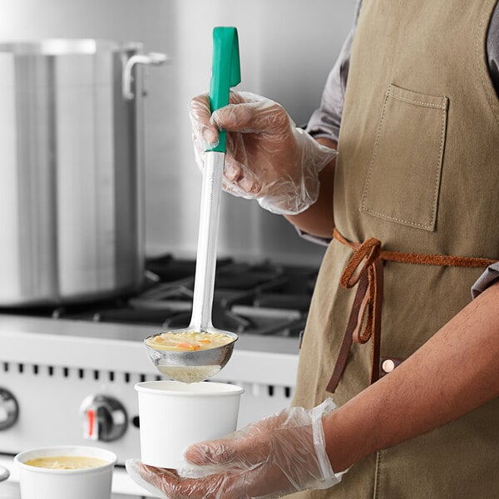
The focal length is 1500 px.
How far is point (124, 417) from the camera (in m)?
2.003
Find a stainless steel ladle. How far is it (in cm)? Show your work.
Pixel: (207, 234)
Opposite edges: (190, 381), (229, 29)
Size in the image = √((229 − 190)² + (381 − 29)²) = 354 px
Real size ≈ 32.9 cm
Depth = focal length × real size ÷ size in the image = 1500 × 32.9 ÷ 354 = 139.4 cm
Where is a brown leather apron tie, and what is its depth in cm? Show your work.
Pixel: (373, 295)
Opposite edges: (327, 388), (405, 254)
Size in the image = √((405 − 327)² + (388 − 254)²) = 155 px
Real size ≈ 15.8 cm
Depth = focal length × real size ÷ size in the image = 1500 × 15.8 ÷ 155 = 152.9 cm
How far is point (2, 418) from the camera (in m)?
2.046
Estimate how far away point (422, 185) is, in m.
1.493
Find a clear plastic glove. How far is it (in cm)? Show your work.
Pixel: (261, 152)
Opposite edges: (193, 99), (318, 195)
Size in the image = √((318 − 193)² + (195 − 99)²) = 158 px
Real size ≈ 16.8 cm
Depth = focal length × real size ÷ size in the image = 1500 × 16.8 ÷ 158 = 159.5 cm
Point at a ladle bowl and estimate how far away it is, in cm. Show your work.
Pixel: (191, 358)
Opposite edges: (151, 362), (231, 354)
Size in the image = √((231 − 151)² + (362 − 354)²) = 80 px
Real size ≈ 7.3 cm
Depth = focal length × real size ÷ size in the image = 1500 × 7.3 ÷ 80 = 136.9 cm
